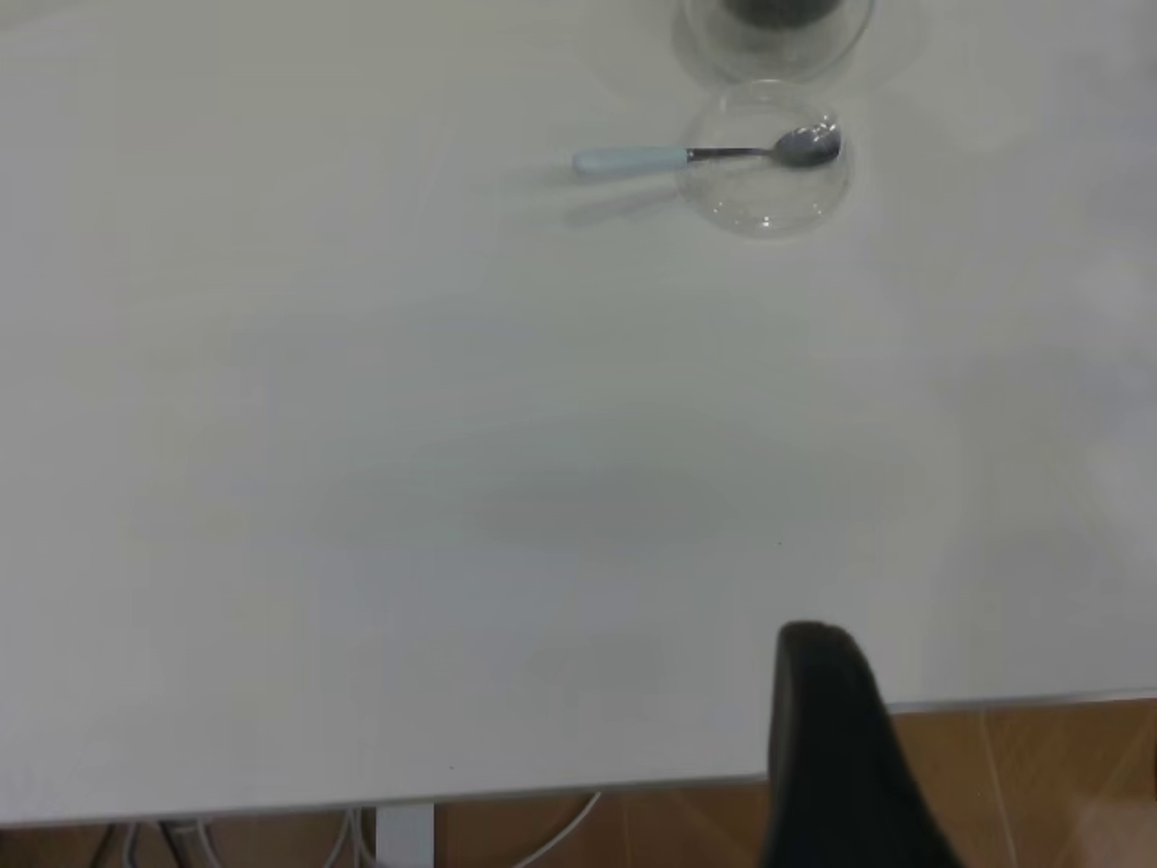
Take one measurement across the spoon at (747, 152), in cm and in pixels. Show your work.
True size ≈ 13.6 cm
Edges: (580, 174), (841, 140)
Apparent size = √((841 − 580)² + (174 − 140)²) = 263 px
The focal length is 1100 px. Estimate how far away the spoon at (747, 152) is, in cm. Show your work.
Distance from the camera = focal length × true size ÷ apparent size = 1100 × 13.6 ÷ 263 = 56.9 cm
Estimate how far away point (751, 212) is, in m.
0.560
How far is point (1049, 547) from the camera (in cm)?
48.4
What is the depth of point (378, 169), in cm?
57.6
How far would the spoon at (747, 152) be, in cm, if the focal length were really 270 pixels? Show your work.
Distance from the camera = focal length × true size ÷ apparent size = 270 × 13.6 ÷ 263 = 14.0 cm
